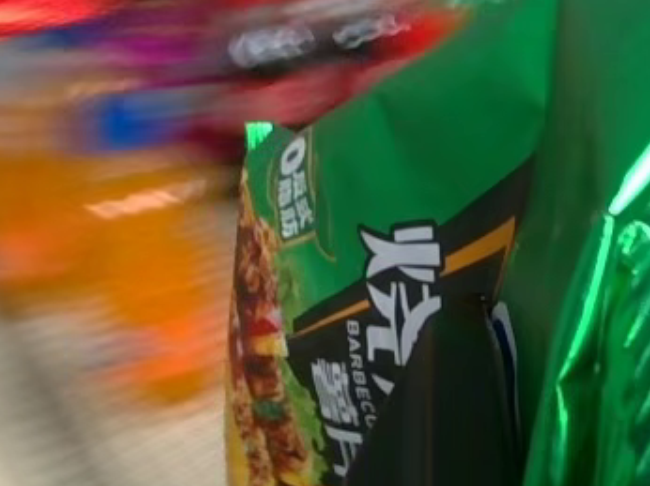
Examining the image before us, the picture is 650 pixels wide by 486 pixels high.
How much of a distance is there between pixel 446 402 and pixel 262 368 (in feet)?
0.32

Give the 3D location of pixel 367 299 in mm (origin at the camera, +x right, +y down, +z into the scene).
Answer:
(7, 9, 120)

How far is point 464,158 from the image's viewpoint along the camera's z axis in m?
0.10

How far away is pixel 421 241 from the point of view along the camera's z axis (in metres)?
0.11

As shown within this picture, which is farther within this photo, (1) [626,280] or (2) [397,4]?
(2) [397,4]

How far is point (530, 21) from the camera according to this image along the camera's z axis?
0.287 feet

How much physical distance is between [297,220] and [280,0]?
32.8 cm

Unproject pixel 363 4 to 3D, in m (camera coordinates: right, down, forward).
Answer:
(0.025, -0.147, 0.455)

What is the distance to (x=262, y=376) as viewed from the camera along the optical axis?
16.3 centimetres

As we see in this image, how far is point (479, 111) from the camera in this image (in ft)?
0.32

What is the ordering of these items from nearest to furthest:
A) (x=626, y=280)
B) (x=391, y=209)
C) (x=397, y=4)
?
(x=626, y=280) → (x=391, y=209) → (x=397, y=4)

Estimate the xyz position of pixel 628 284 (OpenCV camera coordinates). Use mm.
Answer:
(24, 3, 56)

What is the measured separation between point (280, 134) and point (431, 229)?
6.3cm

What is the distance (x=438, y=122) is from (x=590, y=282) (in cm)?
5.2

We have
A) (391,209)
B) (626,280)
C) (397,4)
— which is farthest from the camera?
(397,4)

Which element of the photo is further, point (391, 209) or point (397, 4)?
point (397, 4)

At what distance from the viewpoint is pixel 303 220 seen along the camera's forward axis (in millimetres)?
142

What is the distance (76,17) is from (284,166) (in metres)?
0.12

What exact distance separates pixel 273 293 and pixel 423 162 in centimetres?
5.7

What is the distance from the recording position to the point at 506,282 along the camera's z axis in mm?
85

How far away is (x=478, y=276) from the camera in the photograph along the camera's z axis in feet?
0.32

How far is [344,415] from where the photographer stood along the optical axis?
12.7 centimetres
